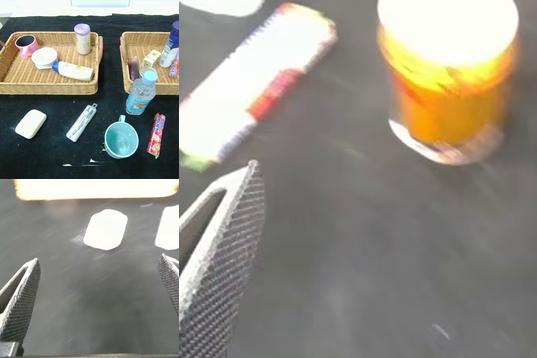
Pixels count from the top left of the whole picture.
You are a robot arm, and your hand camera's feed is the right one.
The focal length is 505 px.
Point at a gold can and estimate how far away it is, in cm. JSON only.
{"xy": [449, 64], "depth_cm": 23.5}
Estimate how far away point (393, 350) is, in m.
0.259
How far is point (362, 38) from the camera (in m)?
0.357
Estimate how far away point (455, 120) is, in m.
0.275
